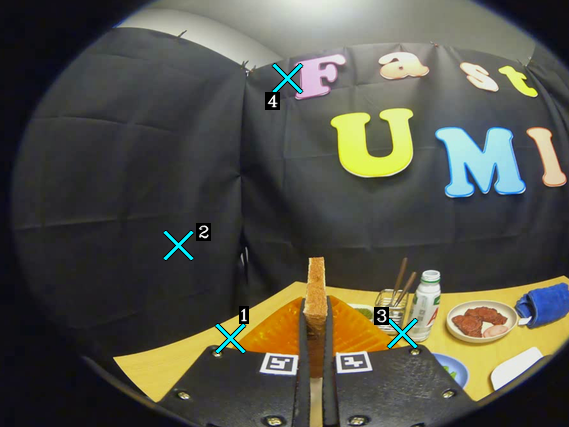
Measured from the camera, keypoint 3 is 369mm away.
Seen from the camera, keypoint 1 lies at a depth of 425mm.
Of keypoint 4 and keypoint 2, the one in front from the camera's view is keypoint 2.
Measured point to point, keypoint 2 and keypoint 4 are 1059mm apart.
